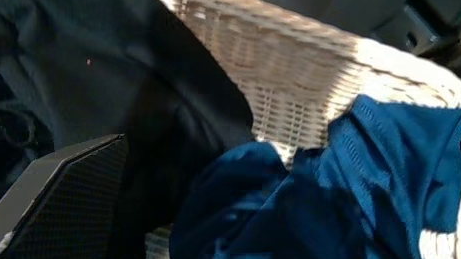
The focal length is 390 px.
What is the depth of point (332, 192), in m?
0.221
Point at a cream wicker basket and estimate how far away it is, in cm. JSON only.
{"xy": [300, 60], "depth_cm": 22.6}
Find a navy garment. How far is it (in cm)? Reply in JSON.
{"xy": [360, 192], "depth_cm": 21.5}
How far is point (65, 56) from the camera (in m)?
0.211
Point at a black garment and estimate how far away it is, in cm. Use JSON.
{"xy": [78, 39], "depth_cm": 21.4}
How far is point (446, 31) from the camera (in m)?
0.188
